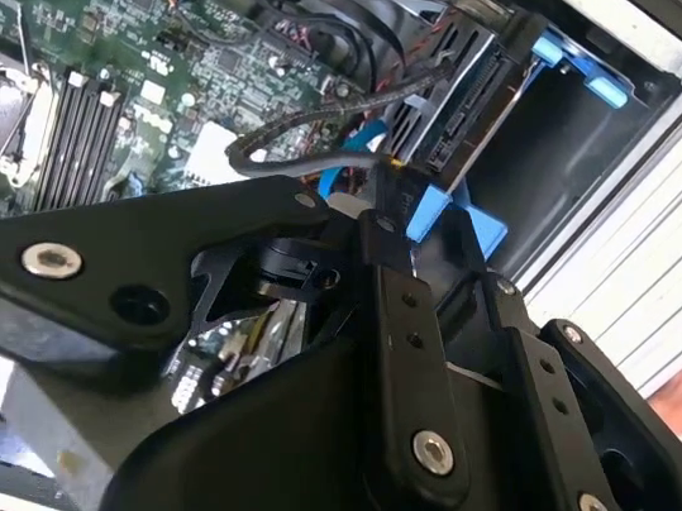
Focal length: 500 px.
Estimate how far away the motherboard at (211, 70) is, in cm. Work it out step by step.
Real span: about 18.6 cm
Opposite edges: (48, 70), (330, 70)
Apparent span = 330 - 48 = 282 px
Depth = focal length * real span / apparent span = 500 * 18.6 / 282 = 33.0 cm
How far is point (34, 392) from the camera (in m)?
0.063
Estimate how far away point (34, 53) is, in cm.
32.0
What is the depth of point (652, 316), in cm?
42.8
